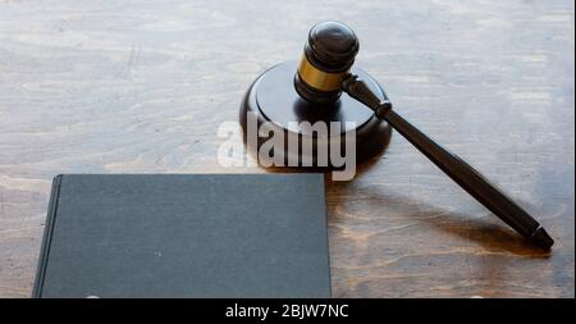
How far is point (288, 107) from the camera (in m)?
0.863
